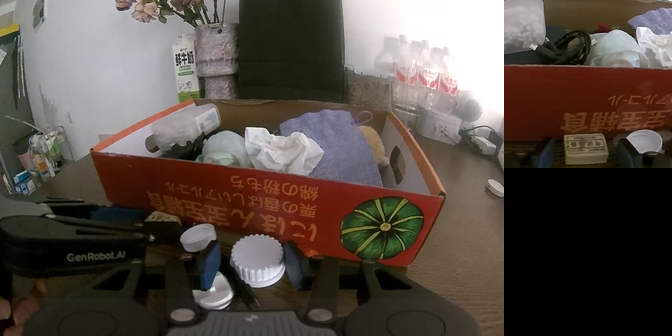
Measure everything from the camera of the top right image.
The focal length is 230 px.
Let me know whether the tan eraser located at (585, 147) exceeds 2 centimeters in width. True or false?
True.

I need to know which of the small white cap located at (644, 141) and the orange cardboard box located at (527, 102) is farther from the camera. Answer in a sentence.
Comparing the small white cap located at (644, 141) with the orange cardboard box located at (527, 102), the object at greater depth is the small white cap.

